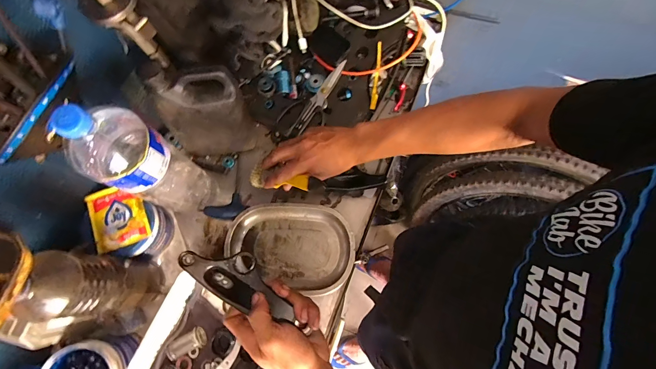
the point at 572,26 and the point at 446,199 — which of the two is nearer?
the point at 572,26

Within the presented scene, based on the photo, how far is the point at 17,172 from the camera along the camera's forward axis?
380mm

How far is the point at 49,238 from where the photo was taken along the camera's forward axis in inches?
16.77

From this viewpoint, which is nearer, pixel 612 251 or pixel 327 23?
pixel 612 251

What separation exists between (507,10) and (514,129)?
386 mm

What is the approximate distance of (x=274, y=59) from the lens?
2.013ft

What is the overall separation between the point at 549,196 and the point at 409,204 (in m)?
0.486

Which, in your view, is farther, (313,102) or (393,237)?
(393,237)

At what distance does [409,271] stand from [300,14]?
1.701ft

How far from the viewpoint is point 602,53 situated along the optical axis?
2.207 ft

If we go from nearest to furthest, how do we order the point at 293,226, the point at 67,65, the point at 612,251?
the point at 612,251 < the point at 67,65 < the point at 293,226

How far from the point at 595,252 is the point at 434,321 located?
0.790 feet

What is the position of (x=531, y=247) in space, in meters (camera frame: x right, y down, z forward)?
(0.175, 0.054, 0.271)

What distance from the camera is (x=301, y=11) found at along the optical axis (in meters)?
0.569

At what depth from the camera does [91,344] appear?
0.450 m

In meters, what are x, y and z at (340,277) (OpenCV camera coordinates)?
(0.020, 0.158, 0.534)

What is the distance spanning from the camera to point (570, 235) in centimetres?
23.7

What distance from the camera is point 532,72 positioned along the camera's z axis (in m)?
0.764

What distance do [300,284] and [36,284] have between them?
1.123 ft

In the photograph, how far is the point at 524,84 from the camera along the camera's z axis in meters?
0.807

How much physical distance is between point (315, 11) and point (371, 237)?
3.487 ft

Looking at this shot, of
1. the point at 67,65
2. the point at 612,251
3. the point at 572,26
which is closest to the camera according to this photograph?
the point at 612,251

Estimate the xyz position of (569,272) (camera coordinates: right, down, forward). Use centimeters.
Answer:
(16.8, 6.1, 22.0)
